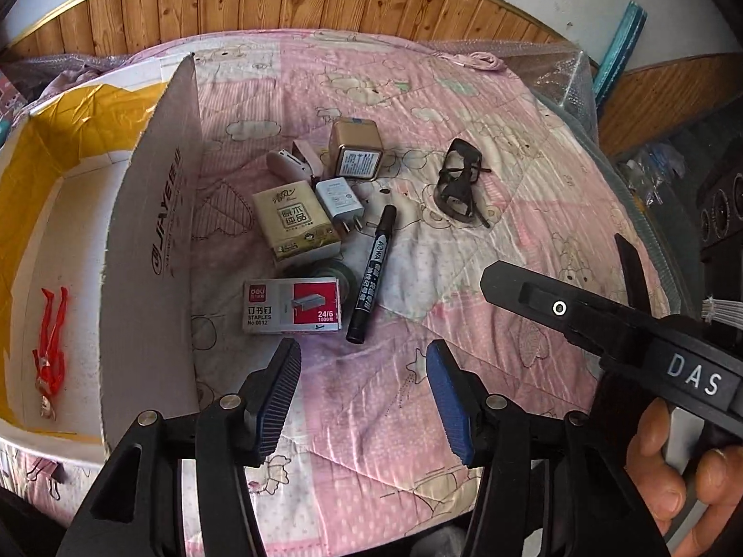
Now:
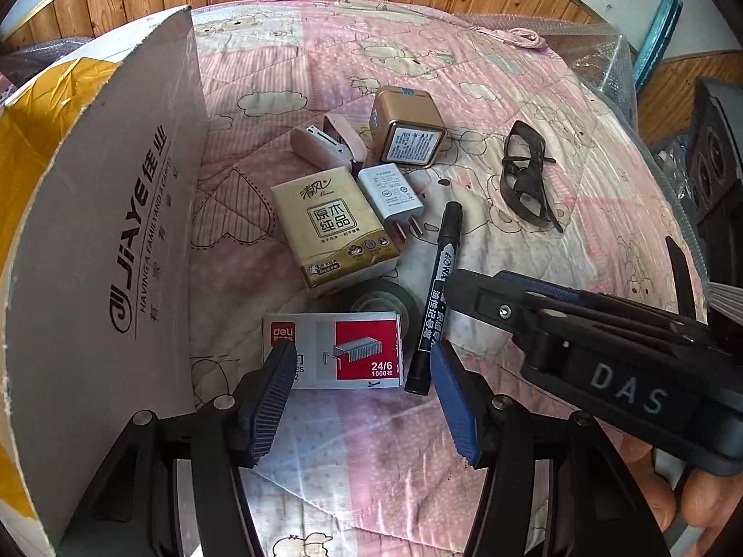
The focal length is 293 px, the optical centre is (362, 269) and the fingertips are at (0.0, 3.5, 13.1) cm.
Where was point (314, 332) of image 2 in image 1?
[278, 291]
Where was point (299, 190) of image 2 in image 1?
[272, 196]
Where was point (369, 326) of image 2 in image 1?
[317, 286]
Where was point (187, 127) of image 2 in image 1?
[191, 149]
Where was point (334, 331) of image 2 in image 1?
[292, 290]
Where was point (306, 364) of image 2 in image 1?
[272, 313]
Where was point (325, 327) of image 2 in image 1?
[286, 287]
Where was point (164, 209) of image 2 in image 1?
[179, 206]
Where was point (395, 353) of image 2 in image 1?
[334, 305]
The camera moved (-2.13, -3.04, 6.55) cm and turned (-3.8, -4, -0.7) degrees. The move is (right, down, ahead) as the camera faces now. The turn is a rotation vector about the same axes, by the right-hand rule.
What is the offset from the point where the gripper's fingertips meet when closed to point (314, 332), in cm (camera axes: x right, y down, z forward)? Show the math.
Match in image 1: (278, 291)
Lens distortion: small
Corrected for the turn = (278, 291) rotated by (3.8, 4, 0.7) degrees = (300, 270)
Shift in y = 270 - 332 = -62 px
Pixels from centre = 270 - 269 = 1 px
Depth = (focal length * move down - pixels from centre * move ahead) / shift = (293 * (-3.04) - 1 * 6.55) / (-62) = (-890.72 - 6.55) / (-62) = -897.27 / (-62) = 14.5 cm
Right of the camera = (x - centre x) * depth / focal length = (314 - 362) * 14.5 / 293 = -2.4 cm
Down from the camera = (y - centre y) * depth / focal length = (332 - 269) * 14.5 / 293 = 3.1 cm
From the fingertips = (right, down, depth) - fingertips = (-2.4, 3.1, 14.5) - (0.0, 3.5, 13.1) = (-2.4, -0.4, 1.4) cm
Between the fingers? maybe
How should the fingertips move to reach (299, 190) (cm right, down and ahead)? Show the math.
Match in image 1: (272, 196)
Lens distortion: too large to triangulate
Estimated depth ≈ 17.3 cm
Right of the camera ≈ -3.9 cm
Down from the camera ≈ -4.9 cm
From the fingertips = (right, down, depth) - fingertips = (-3.9, -4.9, 17.3) - (0.0, 3.5, 13.1) = (-3.9, -8.4, 4.2) cm
Between the fingers? no
